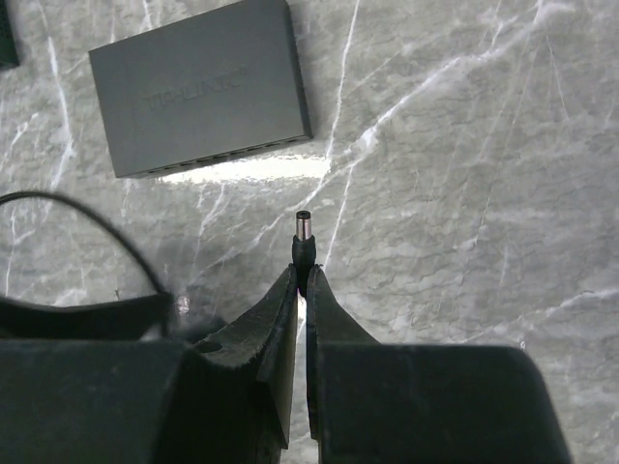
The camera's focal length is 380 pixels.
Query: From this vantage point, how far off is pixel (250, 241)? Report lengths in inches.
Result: I'd say 12 inches.
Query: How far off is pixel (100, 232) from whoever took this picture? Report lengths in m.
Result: 0.34 meters or so.
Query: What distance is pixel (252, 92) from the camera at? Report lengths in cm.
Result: Estimated at 27 centimeters.
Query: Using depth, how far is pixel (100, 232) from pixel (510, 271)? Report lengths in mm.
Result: Straight line: 339 millimeters.
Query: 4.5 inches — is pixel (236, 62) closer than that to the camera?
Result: No
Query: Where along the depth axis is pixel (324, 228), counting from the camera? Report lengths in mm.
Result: It's 292 millimeters away.
